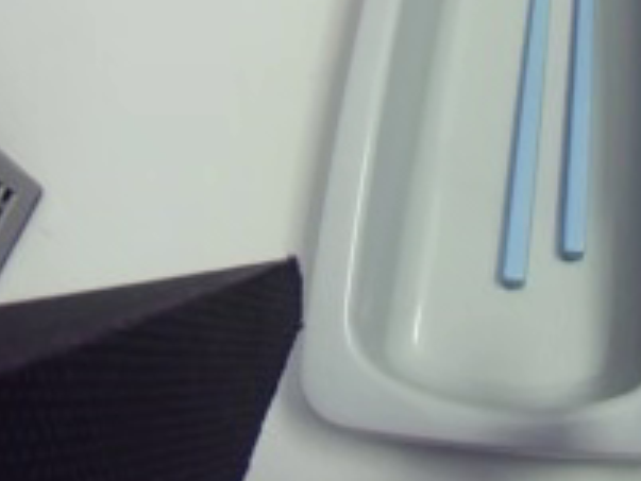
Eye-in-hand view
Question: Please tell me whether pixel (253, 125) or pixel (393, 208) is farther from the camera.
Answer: Pixel (253, 125).

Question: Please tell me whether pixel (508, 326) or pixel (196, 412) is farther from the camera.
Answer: Pixel (508, 326).

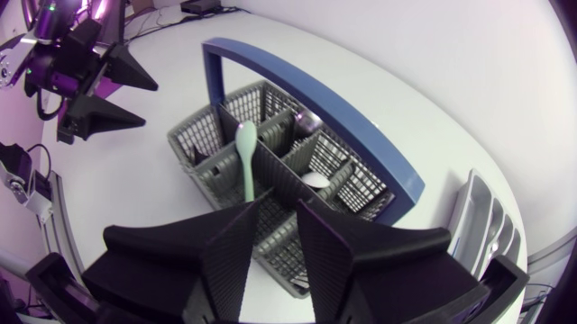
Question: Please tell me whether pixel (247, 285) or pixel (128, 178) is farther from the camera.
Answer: Pixel (128, 178).

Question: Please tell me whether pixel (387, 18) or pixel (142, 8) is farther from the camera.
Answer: Pixel (142, 8).

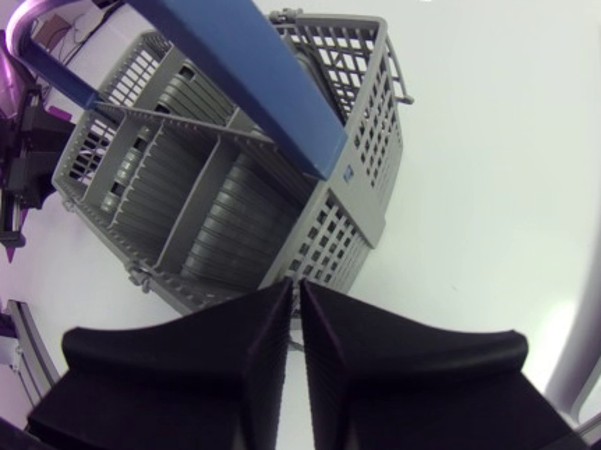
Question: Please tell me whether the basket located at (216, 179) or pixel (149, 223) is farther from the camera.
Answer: Pixel (149, 223).

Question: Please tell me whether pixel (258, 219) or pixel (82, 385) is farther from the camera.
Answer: Pixel (258, 219).

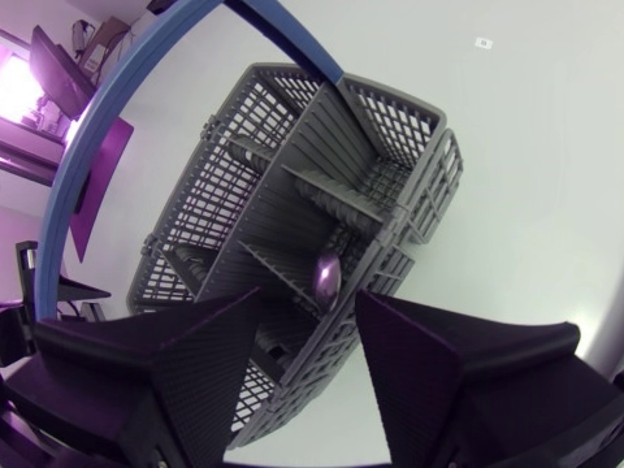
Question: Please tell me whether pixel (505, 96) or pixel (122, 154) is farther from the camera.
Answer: Pixel (122, 154).

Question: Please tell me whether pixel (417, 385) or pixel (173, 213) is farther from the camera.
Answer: Pixel (173, 213).

